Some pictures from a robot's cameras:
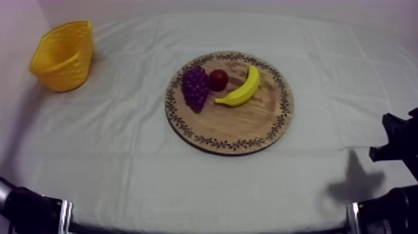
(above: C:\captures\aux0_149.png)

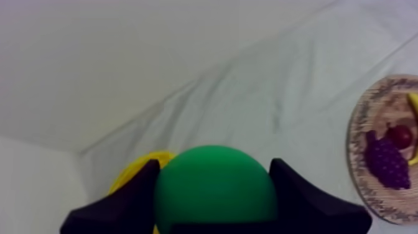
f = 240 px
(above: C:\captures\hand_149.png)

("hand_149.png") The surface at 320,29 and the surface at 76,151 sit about 28.8 inches from each other.
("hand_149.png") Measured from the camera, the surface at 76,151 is 24.4 inches away.
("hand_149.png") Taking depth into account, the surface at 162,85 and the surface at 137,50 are 5.3 inches apart.
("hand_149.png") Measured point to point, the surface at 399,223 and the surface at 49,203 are 30.1 inches apart.
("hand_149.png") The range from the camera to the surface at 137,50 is 17.0 inches.
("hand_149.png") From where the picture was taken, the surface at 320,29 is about 20.2 inches away.
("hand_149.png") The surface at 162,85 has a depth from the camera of 21.7 inches.
